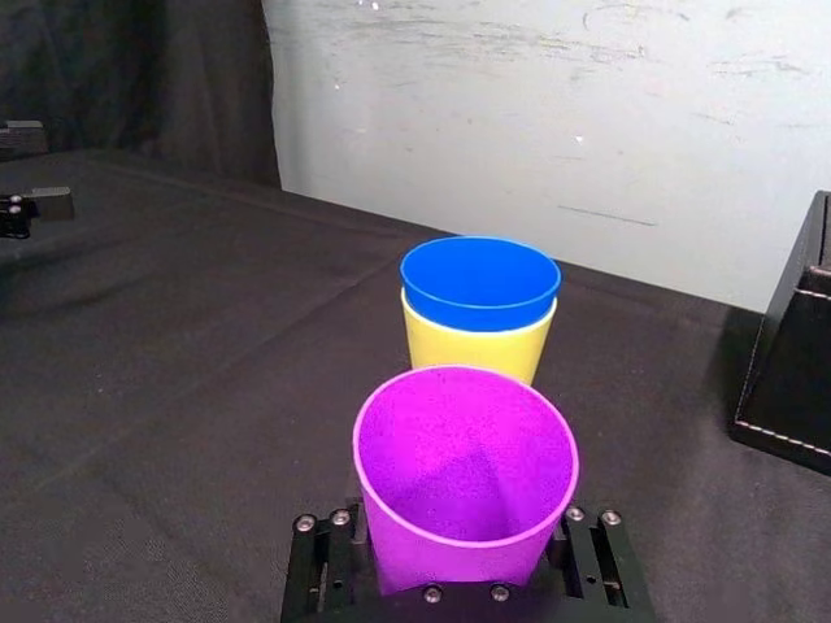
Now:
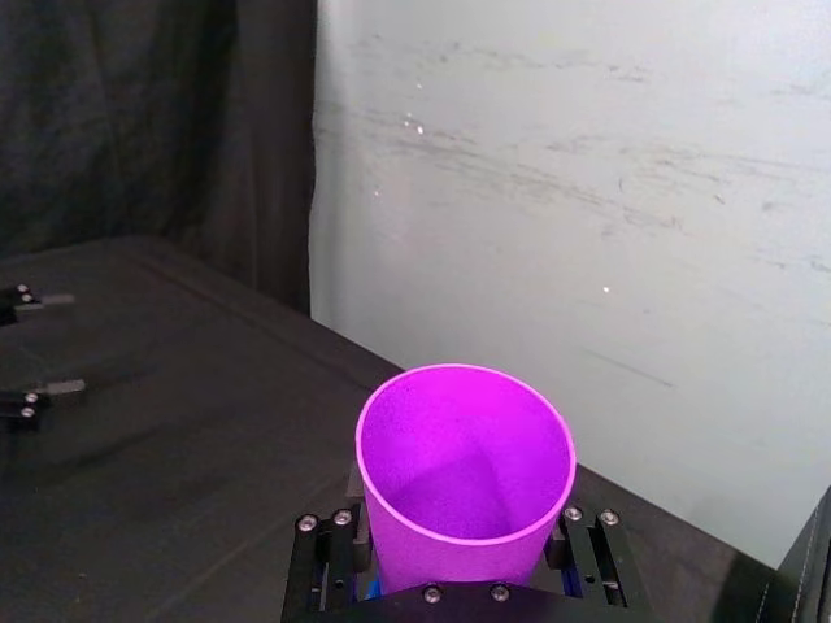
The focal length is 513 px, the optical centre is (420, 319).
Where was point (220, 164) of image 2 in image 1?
[169, 66]
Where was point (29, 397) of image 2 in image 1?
[14, 198]
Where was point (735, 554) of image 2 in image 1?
[729, 308]
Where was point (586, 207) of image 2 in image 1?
[552, 54]
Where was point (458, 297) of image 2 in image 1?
[433, 181]
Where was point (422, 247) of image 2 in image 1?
[391, 135]
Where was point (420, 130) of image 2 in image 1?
[375, 6]
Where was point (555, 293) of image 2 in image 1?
[529, 154]
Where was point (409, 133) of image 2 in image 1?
[364, 11]
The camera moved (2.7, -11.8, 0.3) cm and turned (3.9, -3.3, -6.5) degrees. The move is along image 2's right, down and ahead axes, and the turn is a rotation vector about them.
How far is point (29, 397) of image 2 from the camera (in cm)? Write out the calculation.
Match in image 1: (14, 198)
Lens distortion: small
Corrected for the turn = (14, 198) rotated by (-3.9, 3.3, 6.5) degrees = (79, 198)
Disparity in y = 198 − 397 = -199 px
Pixels from centre = 198 − 319 = -121 px
Depth = (focal length × move down − pixels from centre × move ahead) ÷ disparity = (513 × (-11.8) − (-121) × 0.3) ÷ (-199) = (-6053.4 − (-36.3)) ÷ (-199) = -6017.1 ÷ (-199) = 30.2 cm
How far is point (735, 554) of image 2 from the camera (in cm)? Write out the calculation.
Match in image 1: (729, 308)
Lens distortion: small
Corrected for the turn = (729, 308) rotated by (-3.9, 3.3, 6.5) degrees = (769, 381)
Disparity in y = 381 − 554 = -173 px
Pixels from centre = 381 − 319 = 62 px
Depth = (focal length × move down − pixels from centre × move ahead) ÷ disparity = (513 × (-11.8) − 62 × 0.3) ÷ (-173) = (-6053.4 − 18.6) ÷ (-173) = -6072 ÷ (-173) = 35.1 cm
